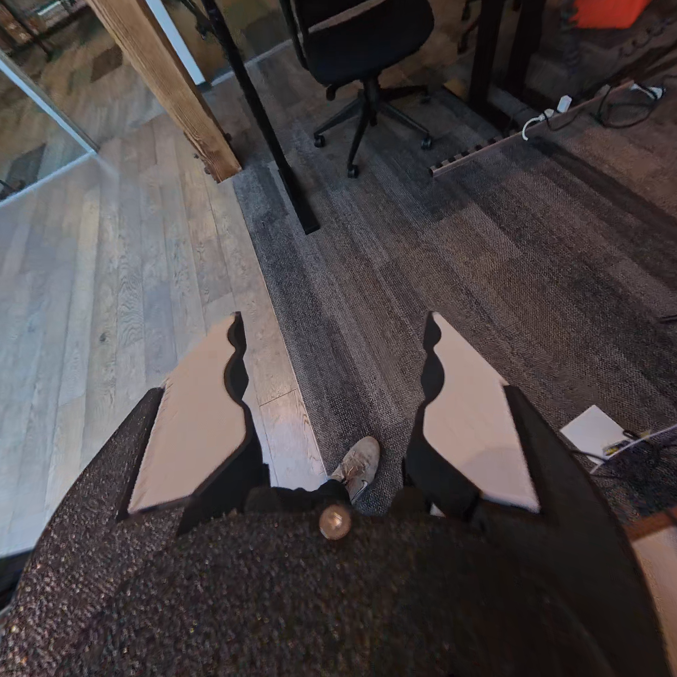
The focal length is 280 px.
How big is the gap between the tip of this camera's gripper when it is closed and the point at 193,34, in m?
3.94

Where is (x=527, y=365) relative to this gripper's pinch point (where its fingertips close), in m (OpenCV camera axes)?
(0.612, 0.101, 0.767)

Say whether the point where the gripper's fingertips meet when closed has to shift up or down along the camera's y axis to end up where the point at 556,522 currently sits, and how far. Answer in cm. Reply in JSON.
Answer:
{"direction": "down", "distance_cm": 5.0}

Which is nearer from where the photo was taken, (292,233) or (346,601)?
(346,601)

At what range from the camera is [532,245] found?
108.4cm

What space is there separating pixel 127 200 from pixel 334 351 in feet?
6.60

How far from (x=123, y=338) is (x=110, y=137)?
7.613 ft

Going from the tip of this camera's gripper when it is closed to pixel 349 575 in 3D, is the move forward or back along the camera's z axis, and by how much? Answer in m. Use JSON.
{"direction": "back", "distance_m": 0.108}

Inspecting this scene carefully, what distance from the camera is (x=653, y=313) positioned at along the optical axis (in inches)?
34.96

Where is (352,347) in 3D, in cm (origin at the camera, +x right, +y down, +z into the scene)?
(5.5, 3.5, 109.7)

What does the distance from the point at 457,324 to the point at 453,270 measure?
0.788ft

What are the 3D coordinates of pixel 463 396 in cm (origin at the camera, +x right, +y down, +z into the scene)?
(3.7, 1.7, 8.4)

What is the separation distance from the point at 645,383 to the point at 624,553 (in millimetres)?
1140

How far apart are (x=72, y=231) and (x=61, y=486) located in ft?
5.86

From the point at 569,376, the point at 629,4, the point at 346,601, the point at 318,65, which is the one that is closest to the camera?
the point at 346,601

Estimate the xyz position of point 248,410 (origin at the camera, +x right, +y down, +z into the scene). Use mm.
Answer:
(-25, 20, 79)

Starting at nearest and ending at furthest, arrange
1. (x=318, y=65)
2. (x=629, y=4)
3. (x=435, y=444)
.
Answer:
(x=435, y=444) < (x=318, y=65) < (x=629, y=4)

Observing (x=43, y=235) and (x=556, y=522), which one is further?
(x=43, y=235)

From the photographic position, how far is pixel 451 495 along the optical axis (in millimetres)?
66

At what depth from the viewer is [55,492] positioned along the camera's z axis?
1.18 metres

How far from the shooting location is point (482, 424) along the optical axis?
0.07 meters

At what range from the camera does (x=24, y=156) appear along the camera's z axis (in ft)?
9.53

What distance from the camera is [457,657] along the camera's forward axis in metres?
0.04

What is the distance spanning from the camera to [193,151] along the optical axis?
204.6 cm

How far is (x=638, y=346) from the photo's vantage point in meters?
0.86

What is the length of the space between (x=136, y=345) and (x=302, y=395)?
93.8 cm

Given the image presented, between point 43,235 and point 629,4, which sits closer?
point 629,4
